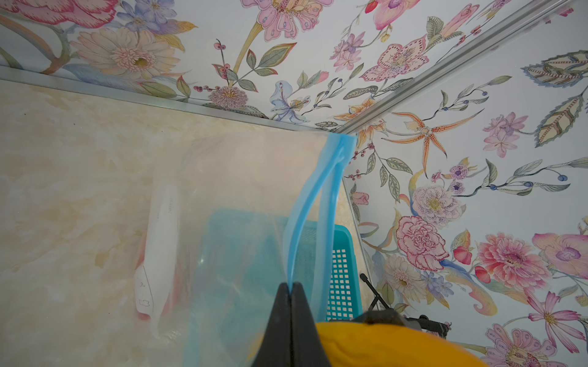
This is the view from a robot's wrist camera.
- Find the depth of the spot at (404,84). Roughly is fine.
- 62 centimeters
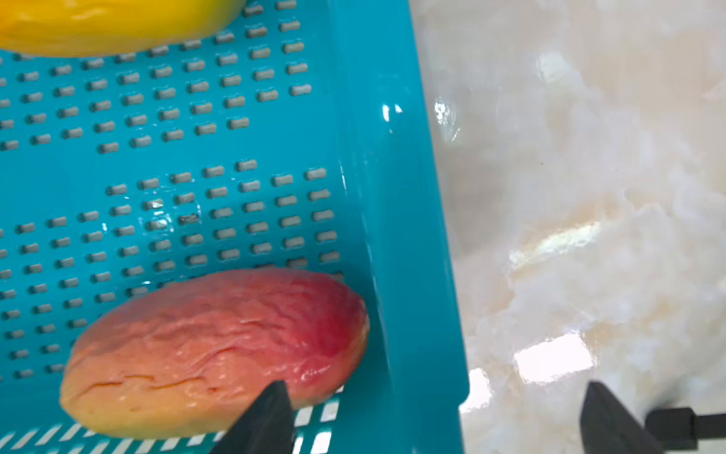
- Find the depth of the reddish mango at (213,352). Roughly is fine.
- 16 centimeters
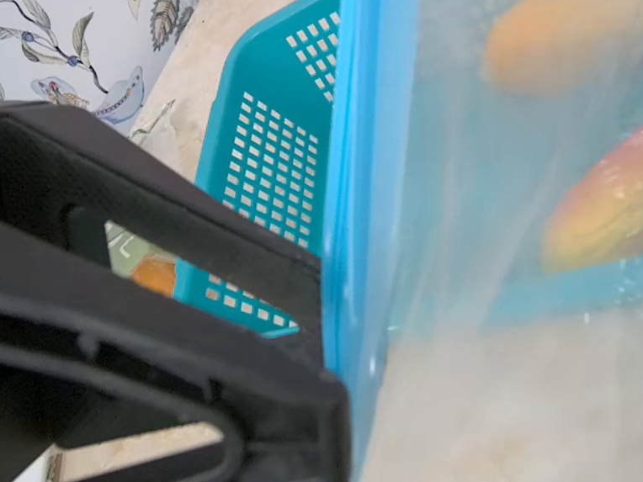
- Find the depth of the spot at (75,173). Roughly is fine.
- 10 centimeters
